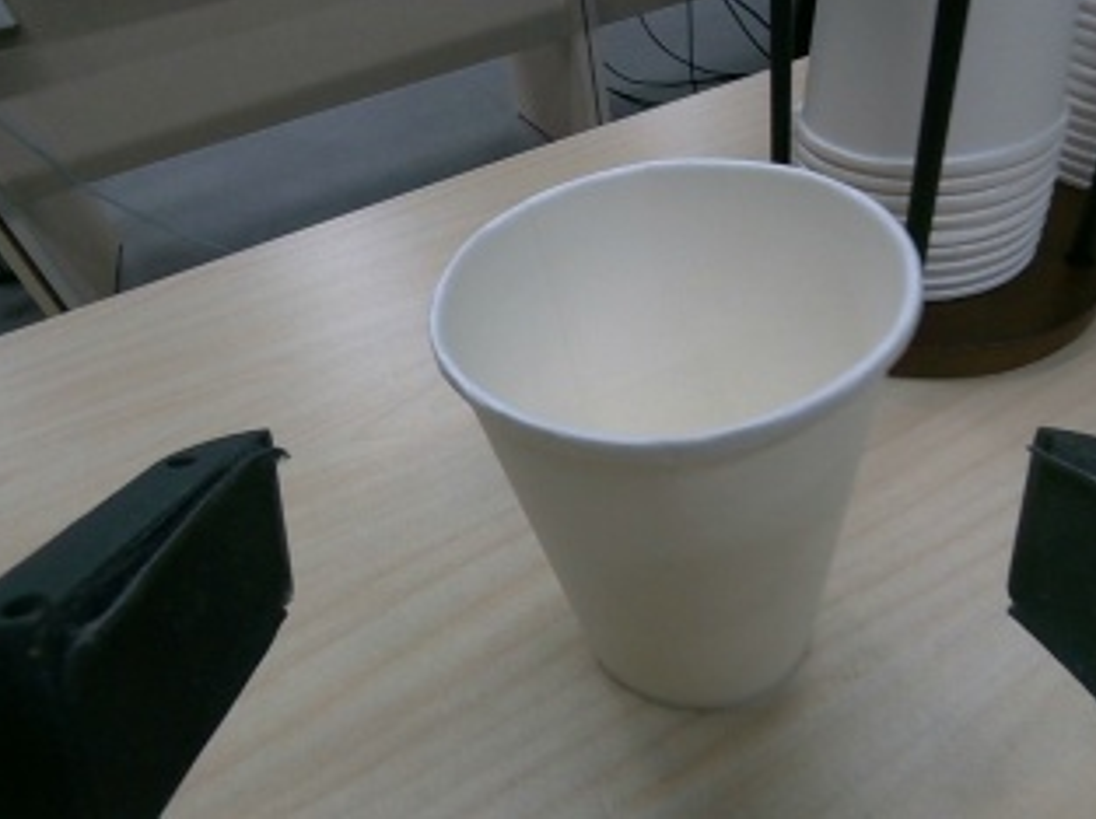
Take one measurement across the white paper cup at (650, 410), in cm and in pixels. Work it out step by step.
True size ≈ 6.5 cm
Opposite edges: (431, 338), (854, 477)
Apparent size = √((854 − 431)² + (477 − 338)²) = 445 px
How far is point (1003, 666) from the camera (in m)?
0.151
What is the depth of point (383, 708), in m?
0.163
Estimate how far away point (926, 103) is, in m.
0.173
